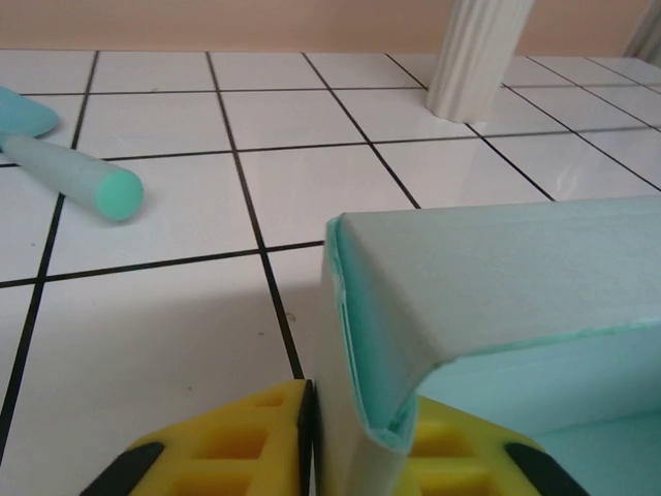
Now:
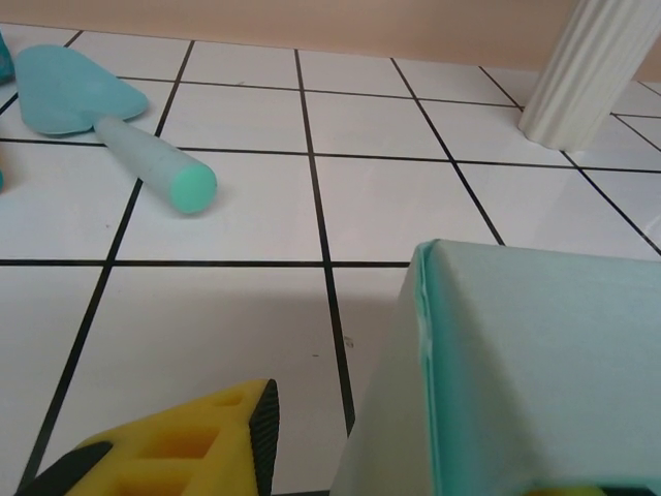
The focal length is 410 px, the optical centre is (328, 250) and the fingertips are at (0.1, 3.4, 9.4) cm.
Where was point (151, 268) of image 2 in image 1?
[86, 278]
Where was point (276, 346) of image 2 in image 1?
[223, 332]
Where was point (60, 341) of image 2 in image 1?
out of view
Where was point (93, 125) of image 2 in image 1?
[1, 146]
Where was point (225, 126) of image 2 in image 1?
[144, 133]
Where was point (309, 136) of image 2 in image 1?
[230, 135]
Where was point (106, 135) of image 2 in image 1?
[17, 155]
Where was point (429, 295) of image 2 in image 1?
[340, 256]
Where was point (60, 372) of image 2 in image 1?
[3, 401]
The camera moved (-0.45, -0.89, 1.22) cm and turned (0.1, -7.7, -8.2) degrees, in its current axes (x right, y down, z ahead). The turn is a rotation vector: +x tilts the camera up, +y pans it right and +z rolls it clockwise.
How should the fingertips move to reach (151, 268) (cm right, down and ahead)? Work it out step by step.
Match in image 1: (86, 278)
Lens distortion: small
Without the rotation = (86, 278) rotated by (-0.1, 7.7, 8.2) degrees = (154, 248)
Shift in y = 248 - 268 = -20 px
Pixels from centre = 248 - 250 = -2 px
Depth = (focal length * move down - pixels from centre * move ahead) / shift = (410 * (-0.89) - (-2) * 1.22) / (-20) = (-364.9 - (-2.44)) / (-20) = -362.46 / (-20) = 18.1 cm
Right of the camera = (x - centre x) * depth / focal length = (151 - 328) * 18.1 / 410 = -7.8 cm
Down from the camera = (y - centre y) * depth / focal length = (268 - 250) * 18.1 / 410 = 0.8 cm
Offset = (right, down, depth) - fingertips = (-7.8, 0.8, 18.1) - (0.1, 3.4, 9.4) = (-7.9, -2.6, 8.7) cm
If I closed now, would that point be between the fingertips? no
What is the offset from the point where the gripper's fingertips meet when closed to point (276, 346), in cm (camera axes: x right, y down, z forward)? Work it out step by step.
Match in image 1: (223, 332)
Lens distortion: small
Without the rotation = (223, 332) rotated by (-0.1, 7.7, 8.2) degrees = (270, 319)
Shift in y = 319 - 346 = -27 px
Pixels from centre = 319 - 250 = 69 px
Depth = (focal length * move down - pixels from centre * move ahead) / shift = (410 * (-0.89) - 69 * 1.22) / (-27) = (-364.9 - 84.18) / (-27) = -449.08 / (-27) = 16.6 cm
Right of the camera = (x - centre x) * depth / focal length = (276 - 328) * 16.6 / 410 = -2.1 cm
Down from the camera = (y - centre y) * depth / focal length = (346 - 250) * 16.6 / 410 = 3.9 cm
Offset = (right, down, depth) - fingertips = (-2.1, 3.9, 16.6) - (0.1, 3.4, 9.4) = (-2.2, 0.5, 7.2) cm
If I closed now, would that point be between the fingertips? no
